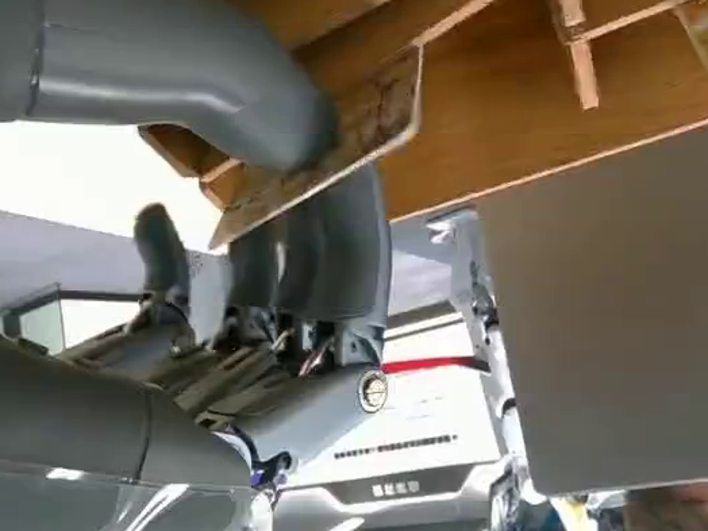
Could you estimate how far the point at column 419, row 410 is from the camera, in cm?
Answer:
612.4 centimeters
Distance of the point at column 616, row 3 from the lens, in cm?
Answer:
12.5 centimeters
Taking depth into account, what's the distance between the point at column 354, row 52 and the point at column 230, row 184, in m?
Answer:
0.060 meters
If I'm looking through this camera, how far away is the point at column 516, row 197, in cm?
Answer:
31.9 centimeters
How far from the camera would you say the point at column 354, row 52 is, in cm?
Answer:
13.4 centimeters
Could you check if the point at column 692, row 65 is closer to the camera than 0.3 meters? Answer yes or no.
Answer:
Yes
